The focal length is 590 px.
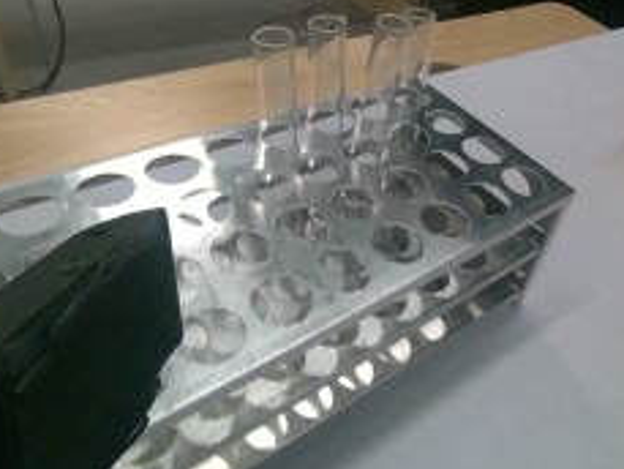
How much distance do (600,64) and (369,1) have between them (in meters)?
1.67

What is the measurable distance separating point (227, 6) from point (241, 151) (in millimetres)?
1900

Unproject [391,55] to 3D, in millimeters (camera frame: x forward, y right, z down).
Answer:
(244, 34, -75)

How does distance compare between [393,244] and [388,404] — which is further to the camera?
[388,404]

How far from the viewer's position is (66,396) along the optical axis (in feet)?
0.22

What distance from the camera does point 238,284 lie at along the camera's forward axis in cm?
18.7

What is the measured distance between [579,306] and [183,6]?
6.235ft

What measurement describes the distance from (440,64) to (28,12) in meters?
1.35

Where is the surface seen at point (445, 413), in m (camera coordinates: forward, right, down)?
(0.240, 0.055, 0.074)

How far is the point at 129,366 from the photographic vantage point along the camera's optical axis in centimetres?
7.9

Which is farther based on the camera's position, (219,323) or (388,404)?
(388,404)

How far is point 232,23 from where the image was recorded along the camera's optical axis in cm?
189.4

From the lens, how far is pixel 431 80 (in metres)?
0.44

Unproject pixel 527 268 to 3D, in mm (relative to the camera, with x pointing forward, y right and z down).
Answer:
(264, 100, 16)

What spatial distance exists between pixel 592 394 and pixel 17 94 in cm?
158.9

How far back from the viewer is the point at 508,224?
21.5 centimetres

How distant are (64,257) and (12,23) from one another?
5.590 feet

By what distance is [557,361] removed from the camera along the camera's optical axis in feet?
0.86

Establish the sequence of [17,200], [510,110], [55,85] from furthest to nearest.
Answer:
[55,85]
[510,110]
[17,200]

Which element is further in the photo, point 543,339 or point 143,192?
point 543,339

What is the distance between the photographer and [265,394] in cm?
19.3

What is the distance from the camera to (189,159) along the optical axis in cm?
23.1

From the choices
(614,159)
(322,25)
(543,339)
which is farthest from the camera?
(614,159)
